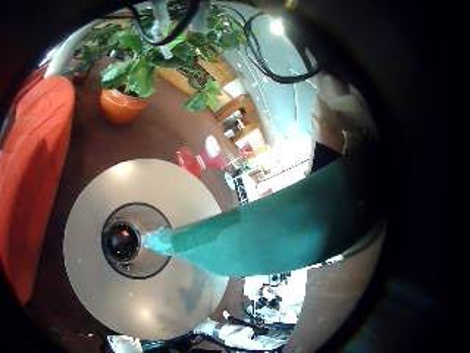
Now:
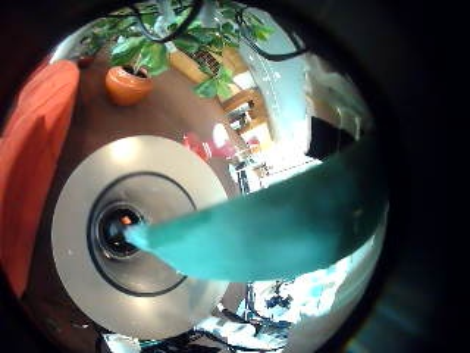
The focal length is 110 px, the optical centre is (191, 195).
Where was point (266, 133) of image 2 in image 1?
[259, 137]
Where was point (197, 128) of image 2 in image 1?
[190, 142]
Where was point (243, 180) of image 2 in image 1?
[240, 186]
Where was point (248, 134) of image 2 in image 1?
[242, 141]
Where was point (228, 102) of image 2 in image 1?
[219, 111]
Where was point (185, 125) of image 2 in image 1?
[179, 140]
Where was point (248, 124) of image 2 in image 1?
[242, 131]
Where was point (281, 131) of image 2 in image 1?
[274, 135]
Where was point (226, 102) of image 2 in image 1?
[218, 111]
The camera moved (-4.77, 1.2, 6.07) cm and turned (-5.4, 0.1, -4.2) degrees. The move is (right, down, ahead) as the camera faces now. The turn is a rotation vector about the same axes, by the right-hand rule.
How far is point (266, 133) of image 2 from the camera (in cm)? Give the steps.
In image 1: (259, 137)
Lens distortion: too large to triangulate
Estimated depth ≈ 426.2 cm
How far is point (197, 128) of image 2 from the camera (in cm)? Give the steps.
In image 1: (190, 142)
Lens distortion: too large to triangulate
Estimated depth ≈ 233.0 cm
